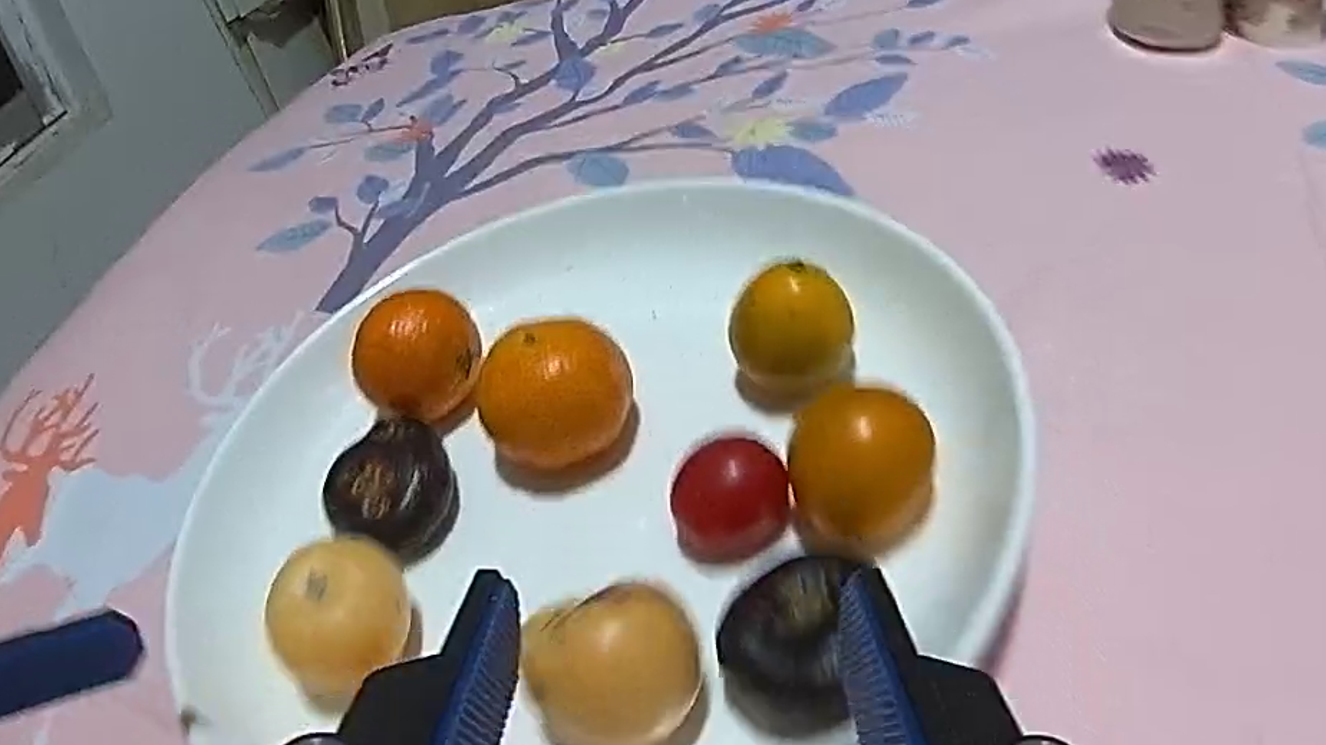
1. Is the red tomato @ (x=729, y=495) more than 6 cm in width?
no
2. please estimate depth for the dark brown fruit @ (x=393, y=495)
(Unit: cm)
25.1 cm
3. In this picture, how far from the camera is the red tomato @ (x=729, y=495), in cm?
22.1 cm
